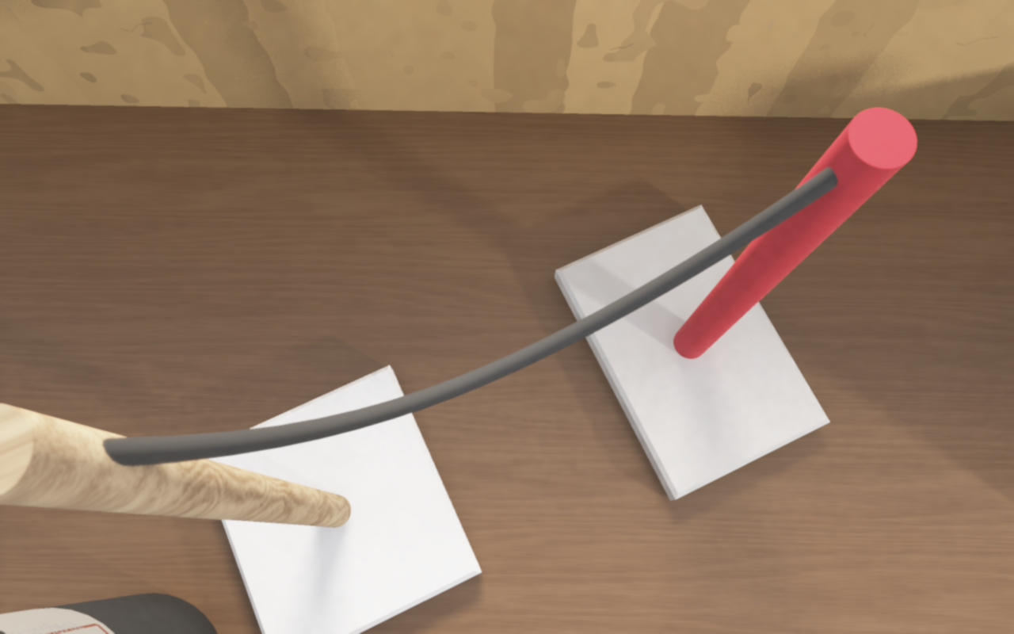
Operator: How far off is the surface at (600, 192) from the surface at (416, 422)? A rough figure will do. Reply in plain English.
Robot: A straight line from the surface at (416, 422) to the surface at (600, 192) would be 16 centimeters long.
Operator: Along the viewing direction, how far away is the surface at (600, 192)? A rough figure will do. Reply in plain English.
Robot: Looking through the camera, the surface at (600, 192) is about 41 centimeters away.
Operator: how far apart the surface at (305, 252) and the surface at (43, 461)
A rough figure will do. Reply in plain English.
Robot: distance from the surface at (305, 252) to the surface at (43, 461) is roughly 29 centimeters
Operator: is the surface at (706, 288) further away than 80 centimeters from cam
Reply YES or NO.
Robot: NO
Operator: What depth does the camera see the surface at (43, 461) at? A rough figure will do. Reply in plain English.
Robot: From where the picture was taken, the surface at (43, 461) is about 12 centimeters away.
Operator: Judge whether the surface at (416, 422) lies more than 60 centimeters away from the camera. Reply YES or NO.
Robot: NO
